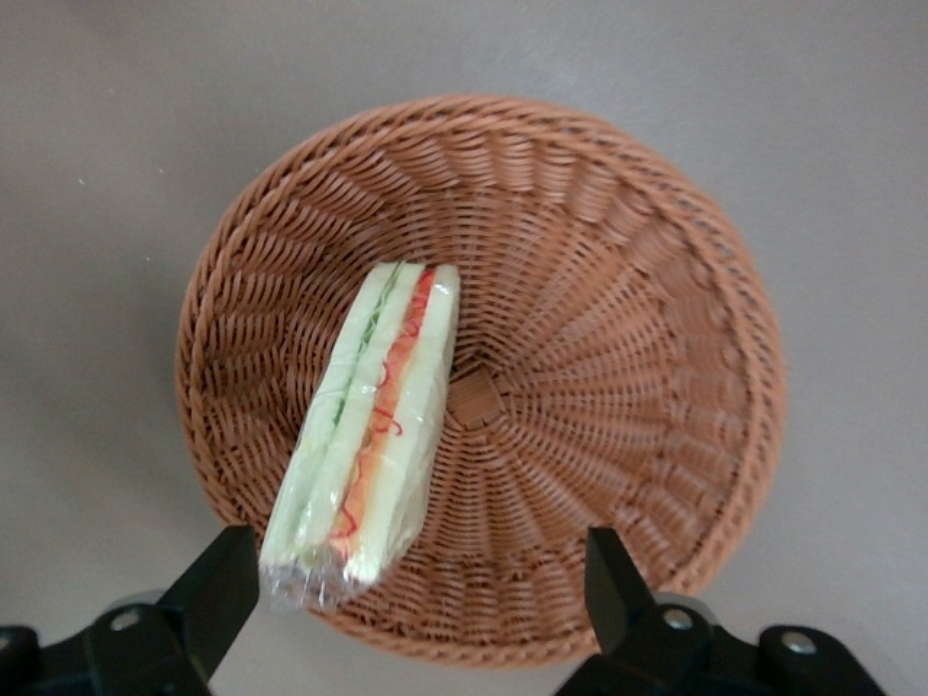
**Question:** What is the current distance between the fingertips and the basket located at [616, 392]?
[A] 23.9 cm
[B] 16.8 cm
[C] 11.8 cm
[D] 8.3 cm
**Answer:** [B] 16.8 cm

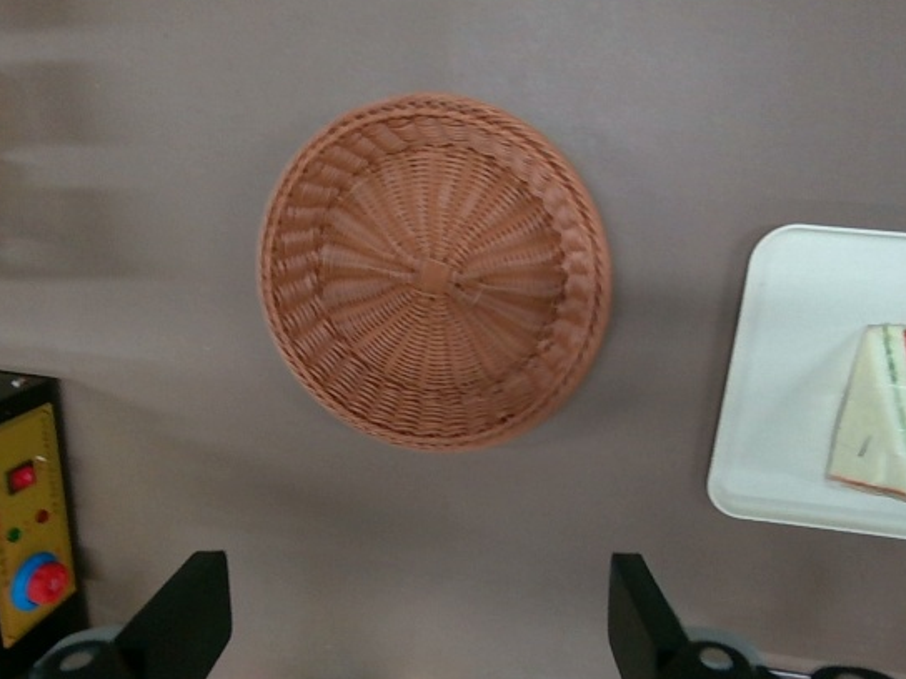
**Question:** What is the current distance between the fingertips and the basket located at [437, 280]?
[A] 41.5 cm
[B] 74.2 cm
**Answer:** [A] 41.5 cm

